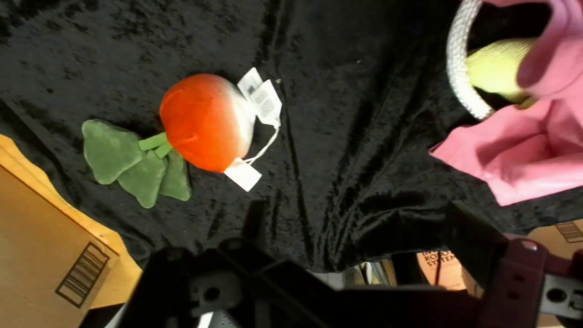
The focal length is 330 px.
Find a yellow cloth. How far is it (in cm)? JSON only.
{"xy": [493, 63], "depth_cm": 25.6}
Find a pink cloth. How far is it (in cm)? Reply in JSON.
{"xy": [519, 151], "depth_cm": 29.3}
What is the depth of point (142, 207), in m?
0.417
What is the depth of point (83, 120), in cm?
34.4
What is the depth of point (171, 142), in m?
0.276
